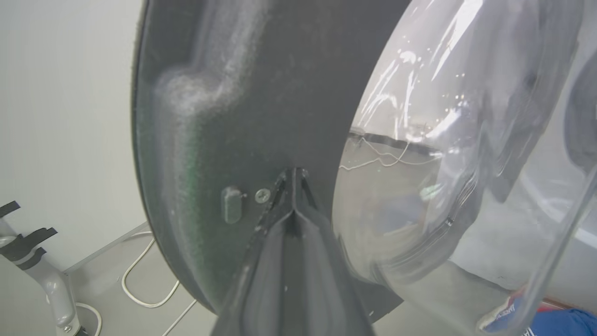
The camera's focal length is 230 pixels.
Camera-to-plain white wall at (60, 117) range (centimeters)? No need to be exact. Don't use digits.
Fifty centimetres
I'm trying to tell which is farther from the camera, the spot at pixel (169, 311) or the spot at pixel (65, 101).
The spot at pixel (169, 311)
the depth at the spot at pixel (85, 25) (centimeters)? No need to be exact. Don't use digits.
Forty-seven centimetres
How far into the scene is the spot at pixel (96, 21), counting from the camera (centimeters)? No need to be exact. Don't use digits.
Forty-eight centimetres
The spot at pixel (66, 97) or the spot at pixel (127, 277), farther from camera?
The spot at pixel (127, 277)
